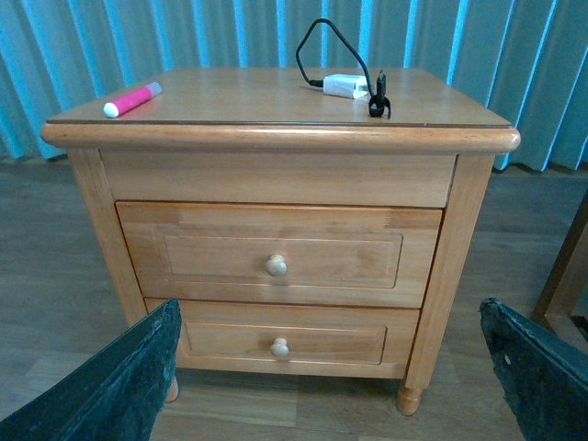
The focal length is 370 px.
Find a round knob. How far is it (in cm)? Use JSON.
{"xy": [277, 266], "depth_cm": 42.7}
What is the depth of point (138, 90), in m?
0.436
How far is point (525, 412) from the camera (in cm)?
8.3
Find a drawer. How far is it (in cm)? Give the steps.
Pixel: (197, 252)
Edge pixels: (129, 250), (430, 258)
Span in the image = √((430 − 129)² + (258 − 250)²) = 301 px
Actual span ≈ 36.5 cm
Distance from the camera = focal length × actual span ÷ span in the image = 370 × 36.5 ÷ 301 = 44.9 cm
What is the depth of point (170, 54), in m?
1.302
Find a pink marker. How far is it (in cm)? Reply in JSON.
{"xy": [119, 106], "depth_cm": 39.0}
